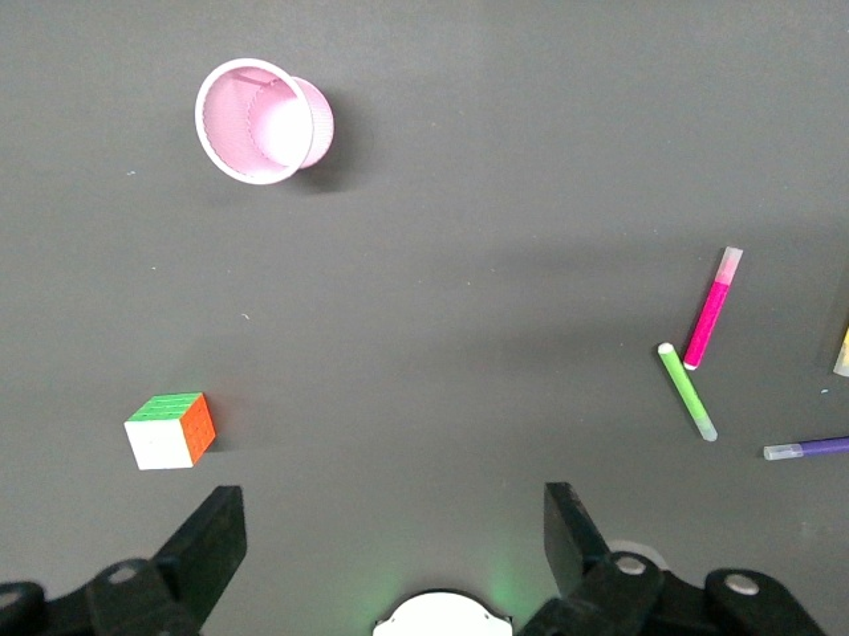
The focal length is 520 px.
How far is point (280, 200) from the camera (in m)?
0.507
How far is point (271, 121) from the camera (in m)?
0.477
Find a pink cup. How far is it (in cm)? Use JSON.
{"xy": [263, 119], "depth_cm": 47.6}
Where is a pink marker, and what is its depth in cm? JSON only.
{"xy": [732, 255], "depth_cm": 50.1}
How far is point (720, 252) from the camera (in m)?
0.507
